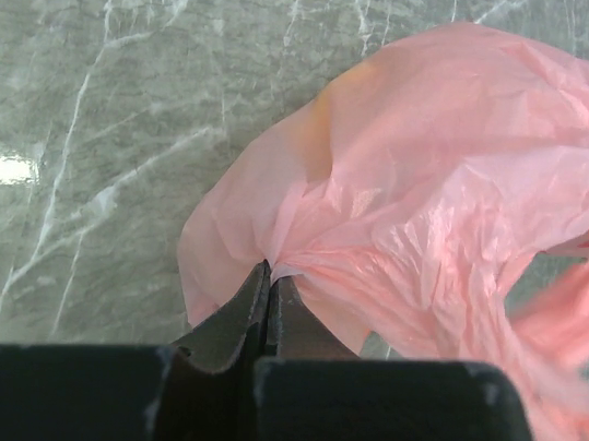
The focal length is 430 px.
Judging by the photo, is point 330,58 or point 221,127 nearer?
point 221,127

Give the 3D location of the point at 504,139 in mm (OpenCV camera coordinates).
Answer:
(95, -37, 193)

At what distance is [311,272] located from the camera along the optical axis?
15.4 centimetres

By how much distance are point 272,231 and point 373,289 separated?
0.147ft

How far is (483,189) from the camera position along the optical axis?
0.18 meters

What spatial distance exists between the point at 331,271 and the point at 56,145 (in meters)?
0.18

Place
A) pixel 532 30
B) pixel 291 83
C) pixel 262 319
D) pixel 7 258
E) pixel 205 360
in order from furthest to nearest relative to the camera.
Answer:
pixel 532 30, pixel 291 83, pixel 7 258, pixel 262 319, pixel 205 360

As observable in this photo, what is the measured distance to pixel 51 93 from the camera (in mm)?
240

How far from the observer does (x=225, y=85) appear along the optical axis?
0.967 feet

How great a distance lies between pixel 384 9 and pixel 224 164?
0.21 m

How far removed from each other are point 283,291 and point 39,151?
0.639 feet

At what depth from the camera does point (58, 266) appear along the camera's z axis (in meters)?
0.24

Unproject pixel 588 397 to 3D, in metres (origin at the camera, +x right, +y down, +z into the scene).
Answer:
(0.146, 0.088, 0.210)

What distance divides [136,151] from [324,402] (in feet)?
0.85

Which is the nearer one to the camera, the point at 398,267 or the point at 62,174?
the point at 398,267

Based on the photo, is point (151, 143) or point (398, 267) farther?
point (151, 143)

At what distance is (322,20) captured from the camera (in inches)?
13.29

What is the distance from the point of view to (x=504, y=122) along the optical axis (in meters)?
0.20

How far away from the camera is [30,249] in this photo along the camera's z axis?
234 mm

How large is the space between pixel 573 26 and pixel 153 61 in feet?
1.75

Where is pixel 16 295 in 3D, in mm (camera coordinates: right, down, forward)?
(-152, 41, 230)

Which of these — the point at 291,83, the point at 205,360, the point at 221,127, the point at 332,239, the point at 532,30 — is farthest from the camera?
the point at 532,30

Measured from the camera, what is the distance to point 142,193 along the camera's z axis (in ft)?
0.87
